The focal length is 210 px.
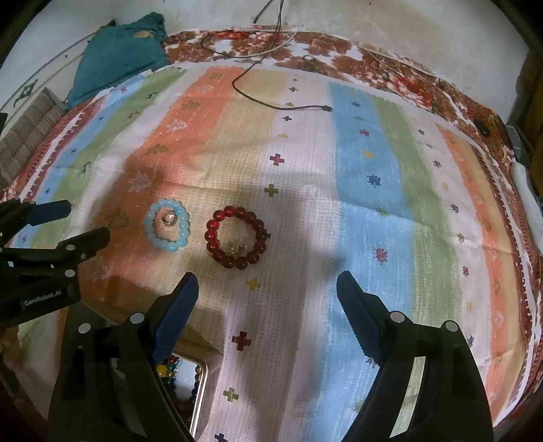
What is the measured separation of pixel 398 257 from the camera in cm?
21.7

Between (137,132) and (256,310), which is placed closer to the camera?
(256,310)

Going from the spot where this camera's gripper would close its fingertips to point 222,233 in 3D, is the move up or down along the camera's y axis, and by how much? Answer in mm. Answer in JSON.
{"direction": "up", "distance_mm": 24}

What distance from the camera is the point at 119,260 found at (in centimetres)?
19.2

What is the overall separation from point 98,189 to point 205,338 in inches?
10.38

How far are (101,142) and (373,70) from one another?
773 millimetres

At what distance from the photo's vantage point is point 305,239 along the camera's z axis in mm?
222

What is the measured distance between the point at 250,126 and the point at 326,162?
0.135m

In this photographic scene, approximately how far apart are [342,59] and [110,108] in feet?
2.293

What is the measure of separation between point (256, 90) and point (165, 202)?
29.9cm

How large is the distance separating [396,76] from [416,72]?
14.5 centimetres

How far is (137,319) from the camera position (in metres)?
0.070

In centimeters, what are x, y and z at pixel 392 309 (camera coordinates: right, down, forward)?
(13.5, 9.6, 18.9)

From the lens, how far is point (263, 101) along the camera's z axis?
349 mm

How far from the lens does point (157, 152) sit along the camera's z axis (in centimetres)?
27.3

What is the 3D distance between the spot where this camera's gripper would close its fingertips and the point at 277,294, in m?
0.073

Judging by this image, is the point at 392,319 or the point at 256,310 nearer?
the point at 392,319

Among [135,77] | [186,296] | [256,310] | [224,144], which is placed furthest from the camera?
[135,77]

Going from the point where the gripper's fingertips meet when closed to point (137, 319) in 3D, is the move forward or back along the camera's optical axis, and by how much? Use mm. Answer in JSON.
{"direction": "back", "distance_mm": 59}

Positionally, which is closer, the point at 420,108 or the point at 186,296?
the point at 186,296

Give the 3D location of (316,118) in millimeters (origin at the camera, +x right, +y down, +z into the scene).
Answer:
(80, -183, 331)

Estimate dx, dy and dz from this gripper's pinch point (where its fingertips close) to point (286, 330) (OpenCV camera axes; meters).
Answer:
(0.013, 0.064, 0.047)

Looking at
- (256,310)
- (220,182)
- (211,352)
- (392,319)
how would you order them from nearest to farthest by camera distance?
(392,319), (211,352), (256,310), (220,182)

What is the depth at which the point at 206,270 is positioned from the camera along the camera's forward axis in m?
0.203

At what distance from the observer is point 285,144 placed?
29.0cm

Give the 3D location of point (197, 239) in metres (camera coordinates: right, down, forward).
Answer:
(-0.081, 0.018, 0.219)

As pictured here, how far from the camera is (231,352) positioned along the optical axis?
16.5 cm
